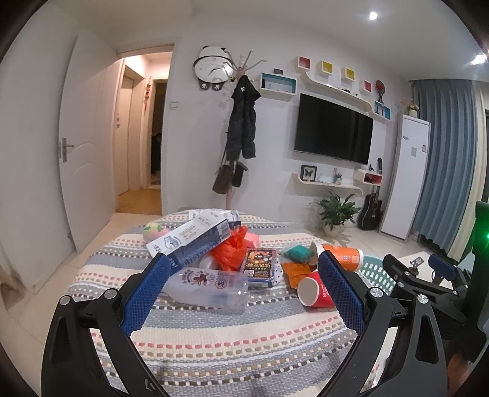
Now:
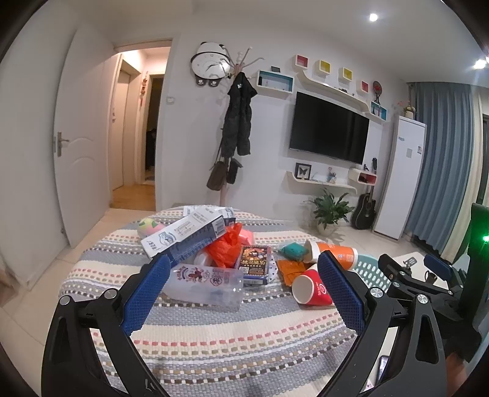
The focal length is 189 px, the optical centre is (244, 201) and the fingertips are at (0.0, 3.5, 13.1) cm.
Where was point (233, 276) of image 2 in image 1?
[238, 279]
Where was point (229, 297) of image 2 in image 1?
[233, 300]
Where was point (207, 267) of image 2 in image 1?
[212, 270]
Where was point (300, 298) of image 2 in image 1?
[305, 300]
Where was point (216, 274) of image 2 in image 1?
[221, 277]
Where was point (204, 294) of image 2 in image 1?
[209, 297]
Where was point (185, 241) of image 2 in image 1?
[190, 244]
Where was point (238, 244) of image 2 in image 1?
[243, 247]
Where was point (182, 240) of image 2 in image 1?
[187, 244]
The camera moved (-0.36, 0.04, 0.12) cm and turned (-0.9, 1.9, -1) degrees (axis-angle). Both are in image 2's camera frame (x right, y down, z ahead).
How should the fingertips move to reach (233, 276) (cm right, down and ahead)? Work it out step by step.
In image 1: (238, 279)
Lens distortion: small
Corrected for the turn = (238, 279) rotated by (0.9, -1.9, 1) degrees = (230, 276)
Shift in x = 230 − 233 = -3 px, too small to triangulate
Estimated depth ≈ 25.8 cm
Right of the camera ≈ -1.6 cm
Down from the camera ≈ 10.9 cm
From the fingertips = (right, down, depth) − fingertips = (-1.6, 10.9, 25.8) − (0.0, 3.5, 13.1) = (-1.6, 7.4, 12.7) cm
Between the fingers? no
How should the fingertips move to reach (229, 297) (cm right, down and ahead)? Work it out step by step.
In image 1: (233, 300)
Lens distortion: too large to triangulate
Estimated depth ≈ 24.1 cm
Right of the camera ≈ -2.2 cm
Down from the camera ≈ 13.5 cm
From the fingertips = (right, down, depth) − fingertips = (-2.2, 13.5, 24.1) − (0.0, 3.5, 13.1) = (-2.2, 10.0, 11.0) cm
Between the fingers? no
